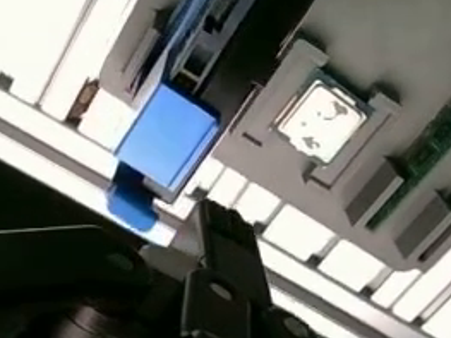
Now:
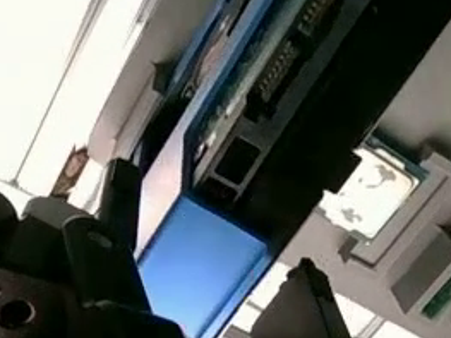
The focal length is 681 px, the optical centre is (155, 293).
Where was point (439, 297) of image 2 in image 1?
[379, 214]
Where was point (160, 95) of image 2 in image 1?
[157, 32]
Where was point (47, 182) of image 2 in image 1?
[64, 107]
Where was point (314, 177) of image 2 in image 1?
[250, 71]
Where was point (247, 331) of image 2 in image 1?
hidden
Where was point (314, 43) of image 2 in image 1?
out of view
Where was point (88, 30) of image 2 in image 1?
out of view
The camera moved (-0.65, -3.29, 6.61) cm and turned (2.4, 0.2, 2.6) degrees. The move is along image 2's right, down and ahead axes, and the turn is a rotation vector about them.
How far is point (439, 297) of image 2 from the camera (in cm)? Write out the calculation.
In image 1: (379, 214)
Lens distortion: small
Without the rotation = (379, 214) rotated by (-2.4, -0.2, -2.6) degrees = (372, 233)
Disparity in x = 372 - 439 = -67 px
Pixels from centre = 372 - 155 = 217 px
Depth = (focal length * move right - pixels from centre * move ahead) / disparity = (681 * (-0.65) - 217 * 6.61) / (-67) = (-442.65 - 1434.37) / (-67) = -1877.02 / (-67) = 28.0 cm
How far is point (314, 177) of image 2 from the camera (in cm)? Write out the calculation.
In image 1: (250, 71)
Lens distortion: small
Without the rotation = (250, 71) rotated by (-2.4, -0.2, -2.6) degrees = (237, 98)
Disparity in y = 98 - 177 = -79 px
Pixels from centre = 98 - 293 = -195 px
Depth = (focal length * move down - pixels from centre * move ahead) / disparity = (681 * (-3.29) - (-195) * 6.61) / (-79) = (-2240.49 - (-1288.95)) / (-79) = -951.54 / (-79) = 12.0 cm
